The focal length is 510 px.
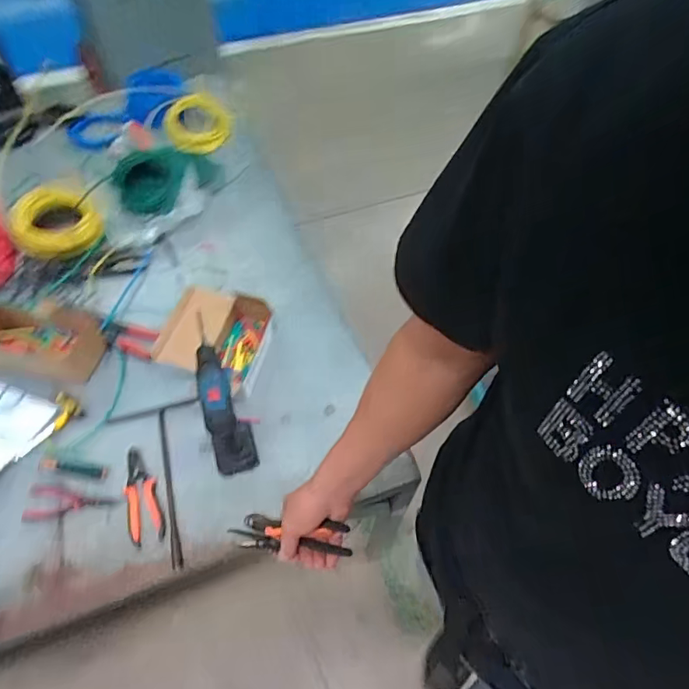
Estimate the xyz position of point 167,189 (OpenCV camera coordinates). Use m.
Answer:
(-0.434, -0.381, 1.243)

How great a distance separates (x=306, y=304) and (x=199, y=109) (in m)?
0.767

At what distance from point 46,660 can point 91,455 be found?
2.055 feet

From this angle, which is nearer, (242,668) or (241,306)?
(241,306)

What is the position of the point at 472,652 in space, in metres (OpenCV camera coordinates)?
(0.130, 0.313, 0.516)

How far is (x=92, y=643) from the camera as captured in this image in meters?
1.168

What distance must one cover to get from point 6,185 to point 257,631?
4.492 feet

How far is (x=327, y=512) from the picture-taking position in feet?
2.032

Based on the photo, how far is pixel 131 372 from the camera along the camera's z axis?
39.17 inches

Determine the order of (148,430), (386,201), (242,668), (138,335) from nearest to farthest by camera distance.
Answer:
(148,430) < (138,335) < (242,668) < (386,201)

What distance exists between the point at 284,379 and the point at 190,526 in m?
0.297

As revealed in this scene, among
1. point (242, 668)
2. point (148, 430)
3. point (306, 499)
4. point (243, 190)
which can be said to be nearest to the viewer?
point (306, 499)

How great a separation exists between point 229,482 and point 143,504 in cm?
14.3

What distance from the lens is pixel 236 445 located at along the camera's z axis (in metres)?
0.827

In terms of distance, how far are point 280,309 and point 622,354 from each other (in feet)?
2.644

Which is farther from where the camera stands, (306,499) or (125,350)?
(125,350)

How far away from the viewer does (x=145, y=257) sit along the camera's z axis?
115.0cm

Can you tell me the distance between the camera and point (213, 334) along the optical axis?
1.014 m

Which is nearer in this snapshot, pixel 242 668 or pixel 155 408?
pixel 155 408

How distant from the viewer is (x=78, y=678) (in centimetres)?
116.0

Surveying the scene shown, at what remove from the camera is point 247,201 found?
1.379 m

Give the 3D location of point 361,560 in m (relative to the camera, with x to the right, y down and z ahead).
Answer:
(0.046, 0.588, 1.380)

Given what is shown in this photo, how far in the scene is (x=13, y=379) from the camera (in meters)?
0.969
